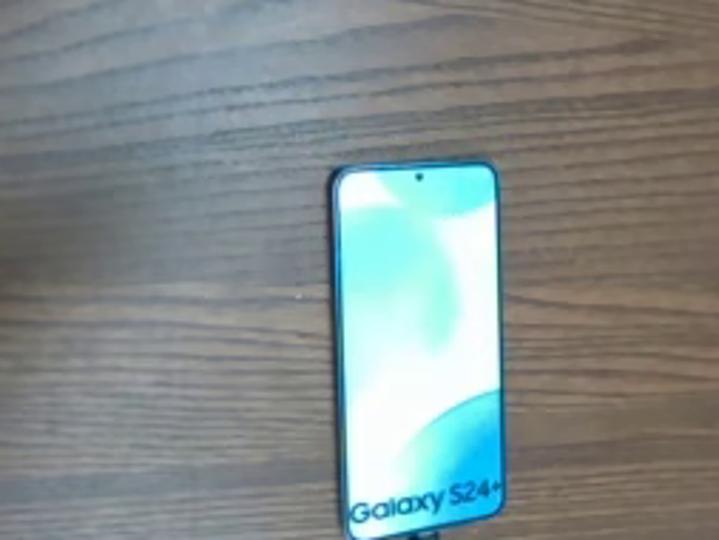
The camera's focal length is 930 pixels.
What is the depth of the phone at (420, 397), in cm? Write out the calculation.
True span: about 15.8 cm
Opposite edges: (414, 164), (424, 531)
Span in pixels = sqrt((424 - 414)^2 + (531 - 164)^2) = 367 px
Depth = focal length * true span / span in pixels = 930 * 15.8 / 367 = 40.0 cm
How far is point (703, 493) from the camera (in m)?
0.463
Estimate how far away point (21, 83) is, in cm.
34.1
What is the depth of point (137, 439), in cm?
36.0
